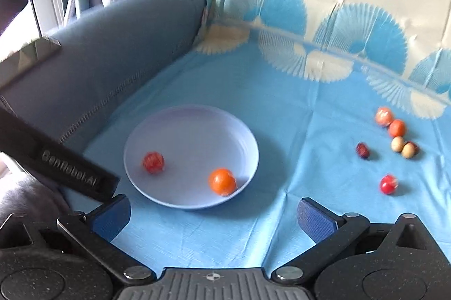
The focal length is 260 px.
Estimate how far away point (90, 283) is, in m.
0.049
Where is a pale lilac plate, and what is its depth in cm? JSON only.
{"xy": [192, 128], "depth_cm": 43.5}
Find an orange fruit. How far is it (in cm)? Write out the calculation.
Position in the image: (222, 181)
Endpoints: (215, 169), (229, 195)
Size in pixels = √((229 − 215)² + (195 − 169)²) = 30 px
Physical size ≈ 3.9 cm
Depth = focal length × physical size ÷ size in pixels = 260 × 3.9 ÷ 30 = 33.8 cm
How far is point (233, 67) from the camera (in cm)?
59.6
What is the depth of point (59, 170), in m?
0.128
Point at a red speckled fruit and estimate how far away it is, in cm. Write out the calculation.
Position in the image: (154, 162)
Endpoints: (145, 155), (162, 171)
Size in pixels = √((162 − 145)² + (171 − 155)²) = 23 px
Physical size ≈ 3.3 cm
Depth = focal length × physical size ÷ size in pixels = 260 × 3.3 ÷ 23 = 37.3 cm
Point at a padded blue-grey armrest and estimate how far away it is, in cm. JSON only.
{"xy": [113, 52], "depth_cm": 43.7}
